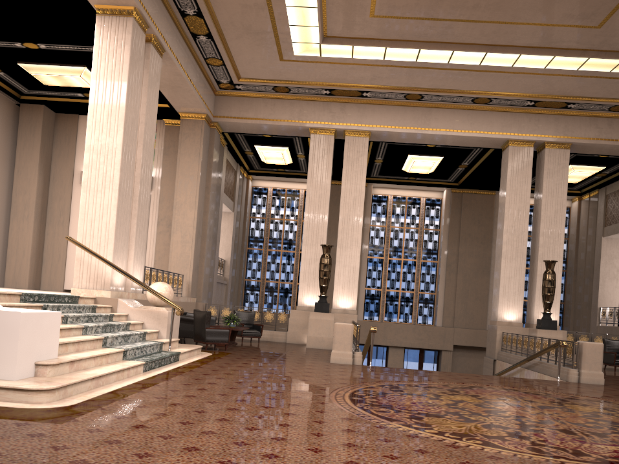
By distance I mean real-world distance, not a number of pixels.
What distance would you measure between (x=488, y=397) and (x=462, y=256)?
51.8 ft

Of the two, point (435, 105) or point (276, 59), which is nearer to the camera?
point (276, 59)

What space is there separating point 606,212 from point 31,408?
21.2m

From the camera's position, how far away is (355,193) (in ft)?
55.5

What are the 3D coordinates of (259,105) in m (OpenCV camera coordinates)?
(-1.48, -3.71, 17.25)

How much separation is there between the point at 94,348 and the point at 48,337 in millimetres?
1579

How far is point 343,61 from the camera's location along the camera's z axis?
1490 centimetres

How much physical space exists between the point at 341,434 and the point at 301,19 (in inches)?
409

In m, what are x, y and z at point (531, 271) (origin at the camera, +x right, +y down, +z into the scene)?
(6.58, 1.18, 16.88)

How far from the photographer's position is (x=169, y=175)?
1727cm

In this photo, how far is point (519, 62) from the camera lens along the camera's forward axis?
14190 mm

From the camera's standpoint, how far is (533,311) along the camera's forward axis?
1635cm

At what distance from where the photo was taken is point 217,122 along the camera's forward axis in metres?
17.3

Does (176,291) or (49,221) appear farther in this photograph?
(49,221)

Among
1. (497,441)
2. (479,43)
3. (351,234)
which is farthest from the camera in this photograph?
(351,234)

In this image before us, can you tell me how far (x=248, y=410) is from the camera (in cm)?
552

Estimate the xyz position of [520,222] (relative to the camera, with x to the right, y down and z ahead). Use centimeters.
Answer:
(609, -26, 1659)

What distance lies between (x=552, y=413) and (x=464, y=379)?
3238mm

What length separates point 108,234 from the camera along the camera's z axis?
10.5 metres

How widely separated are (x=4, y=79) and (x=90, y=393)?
42.1 feet

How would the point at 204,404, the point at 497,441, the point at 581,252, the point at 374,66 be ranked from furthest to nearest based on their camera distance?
the point at 581,252 → the point at 374,66 → the point at 204,404 → the point at 497,441

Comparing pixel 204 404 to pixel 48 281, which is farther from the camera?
pixel 48 281

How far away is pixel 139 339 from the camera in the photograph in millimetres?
9200
